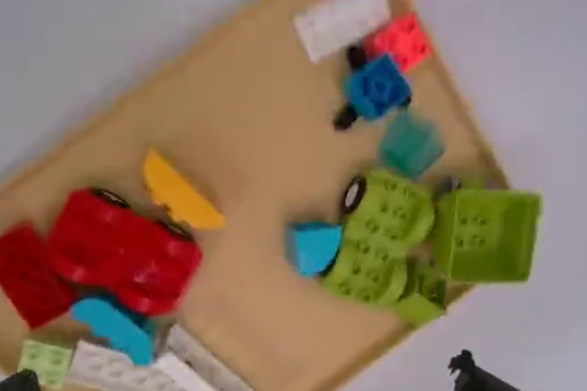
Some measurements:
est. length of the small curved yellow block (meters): 0.060
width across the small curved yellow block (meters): 0.024
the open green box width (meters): 0.071
